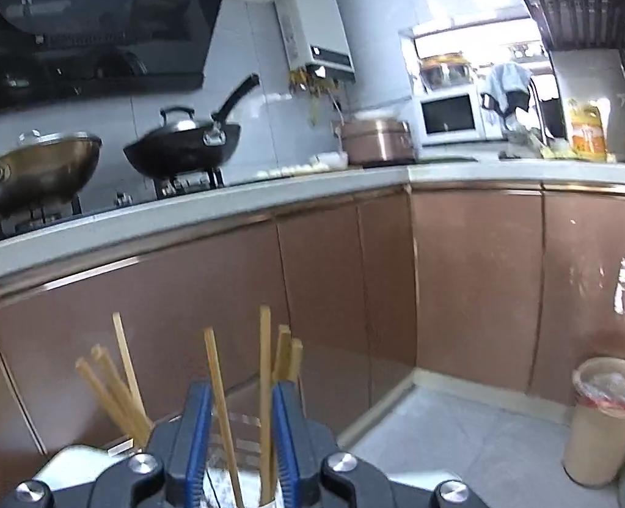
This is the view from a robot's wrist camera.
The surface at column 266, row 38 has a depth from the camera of 57.2 inches.
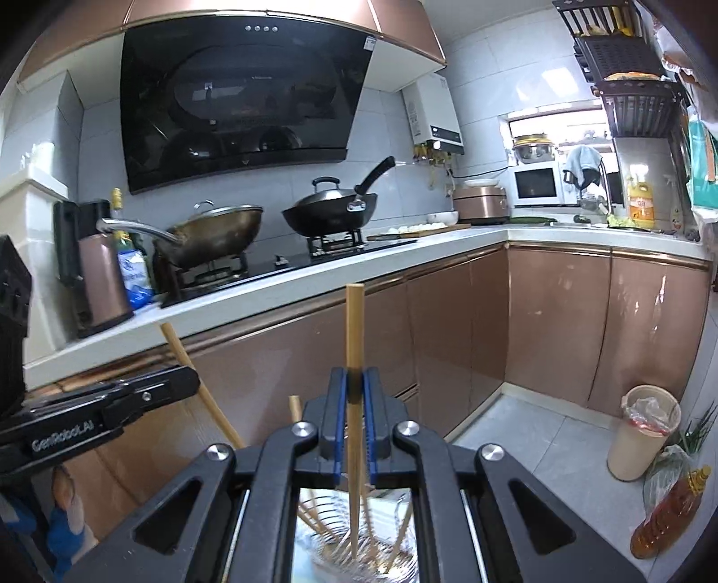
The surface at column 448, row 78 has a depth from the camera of 51.0 inches.
